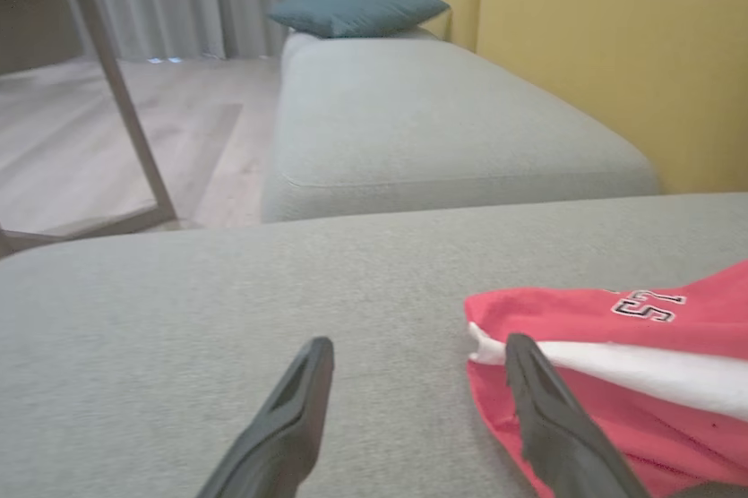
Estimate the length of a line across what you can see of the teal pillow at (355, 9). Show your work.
Physical size ≈ 60.9 cm
Edges: (272, 9), (446, 9)
Size in the image = 446 - 272 = 174 px
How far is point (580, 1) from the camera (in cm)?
83.5
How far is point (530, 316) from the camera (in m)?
0.218
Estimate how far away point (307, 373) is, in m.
0.090
